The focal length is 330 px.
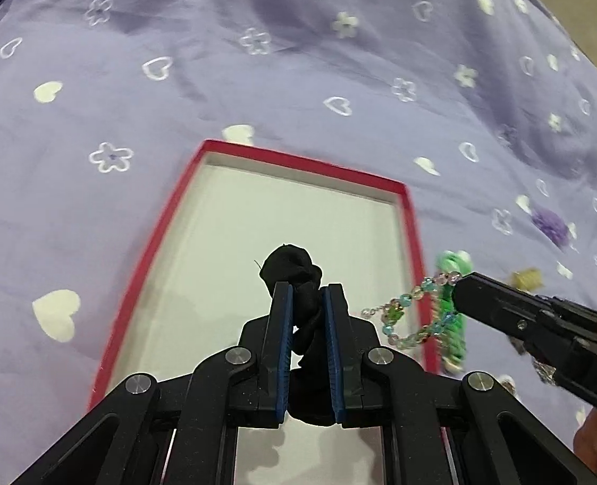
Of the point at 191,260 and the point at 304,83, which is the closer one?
the point at 191,260

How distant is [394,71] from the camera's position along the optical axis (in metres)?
0.450

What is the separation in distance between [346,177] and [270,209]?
0.282 ft

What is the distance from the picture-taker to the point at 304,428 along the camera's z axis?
18.7cm

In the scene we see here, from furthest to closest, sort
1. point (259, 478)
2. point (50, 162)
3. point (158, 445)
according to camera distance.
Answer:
1. point (50, 162)
2. point (259, 478)
3. point (158, 445)

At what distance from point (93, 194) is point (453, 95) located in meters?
0.552

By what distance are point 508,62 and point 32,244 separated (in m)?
0.718

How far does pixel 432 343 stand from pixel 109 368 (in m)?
0.219

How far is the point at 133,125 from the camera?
28.9 cm

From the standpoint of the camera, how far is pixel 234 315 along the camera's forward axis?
226 millimetres

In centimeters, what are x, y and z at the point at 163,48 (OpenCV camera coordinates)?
(-17.3, -23.8, 33.4)

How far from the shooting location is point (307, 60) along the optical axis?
0.410 metres

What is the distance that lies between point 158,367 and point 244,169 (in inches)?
7.90

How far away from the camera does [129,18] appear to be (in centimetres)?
31.6

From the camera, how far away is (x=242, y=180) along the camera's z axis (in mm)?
306

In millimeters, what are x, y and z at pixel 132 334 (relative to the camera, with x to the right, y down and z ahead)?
(-107, 62, 188)

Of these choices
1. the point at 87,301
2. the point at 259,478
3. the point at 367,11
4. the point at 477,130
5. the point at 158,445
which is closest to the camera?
the point at 158,445

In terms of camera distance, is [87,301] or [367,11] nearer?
[87,301]

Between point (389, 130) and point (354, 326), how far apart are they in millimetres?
374

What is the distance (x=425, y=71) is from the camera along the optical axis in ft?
1.516

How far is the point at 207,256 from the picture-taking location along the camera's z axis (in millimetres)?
250

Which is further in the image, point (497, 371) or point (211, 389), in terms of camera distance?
point (497, 371)

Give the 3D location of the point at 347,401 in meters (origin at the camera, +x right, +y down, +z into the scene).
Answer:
(0.011, 0.037, 0.069)
